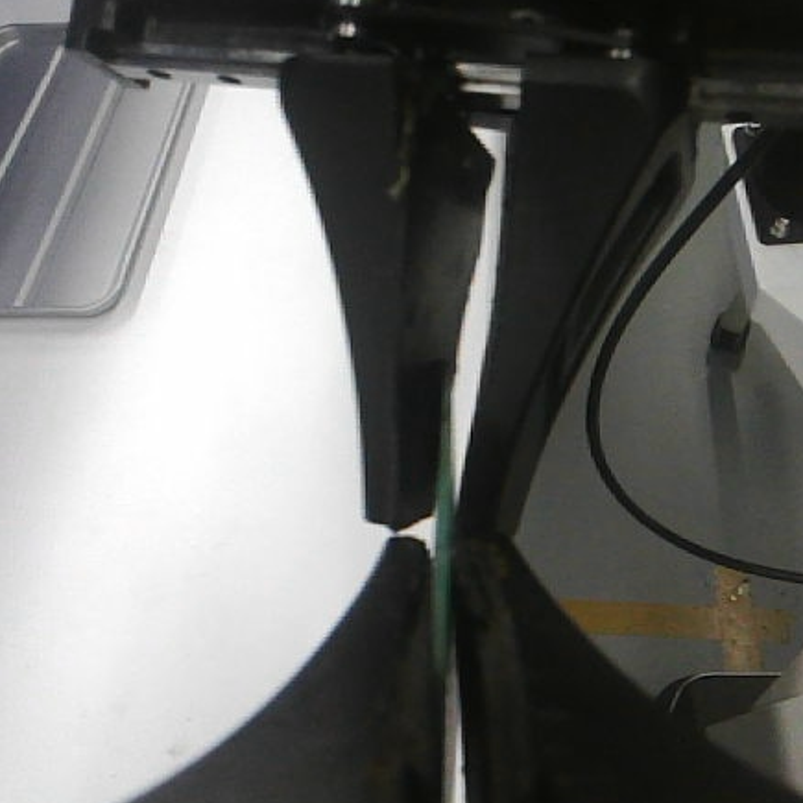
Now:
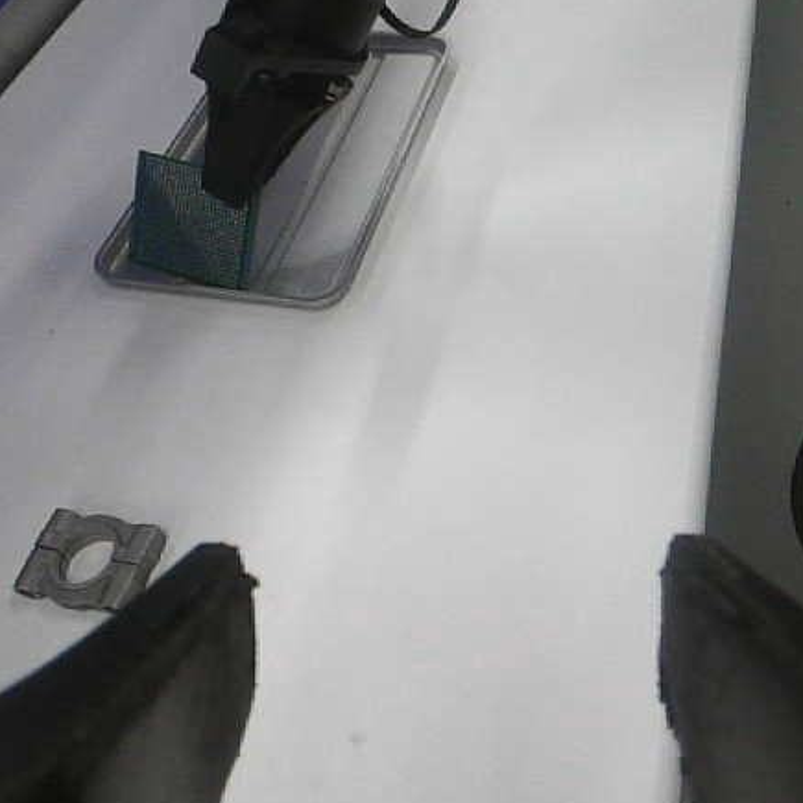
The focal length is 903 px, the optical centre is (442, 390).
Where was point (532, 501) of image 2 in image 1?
[335, 480]
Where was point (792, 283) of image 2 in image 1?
hidden
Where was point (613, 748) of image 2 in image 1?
hidden
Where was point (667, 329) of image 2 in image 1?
hidden
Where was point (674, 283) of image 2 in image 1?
hidden
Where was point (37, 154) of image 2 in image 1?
out of view
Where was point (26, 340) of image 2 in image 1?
out of view
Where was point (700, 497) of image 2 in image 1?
hidden
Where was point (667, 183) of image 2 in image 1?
hidden
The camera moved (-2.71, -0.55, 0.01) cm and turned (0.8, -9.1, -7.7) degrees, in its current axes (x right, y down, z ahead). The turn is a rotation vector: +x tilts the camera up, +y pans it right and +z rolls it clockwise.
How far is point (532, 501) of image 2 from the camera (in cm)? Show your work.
Same point in image 1: (335, 480)
Lens distortion: small
Without the rotation = (335, 480) rotated by (-0.8, 9.1, 7.7) degrees = (467, 487)
Parallax in x = 467 - 532 = -65 px
Pixels from centre = 467 - 442 = 25 px
Depth = (focal length * move right - pixels from centre * move ahead) / parallax = (903 * (-2.71) - 25 * 0.01) / (-65) = (-2447.13 - 0.25) / (-65) = -2447.38 / (-65) = 37.7 cm
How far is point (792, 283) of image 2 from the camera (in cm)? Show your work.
Same point in image 1: hidden, so can't triangulate
Estimated depth ~ 138.6 cm
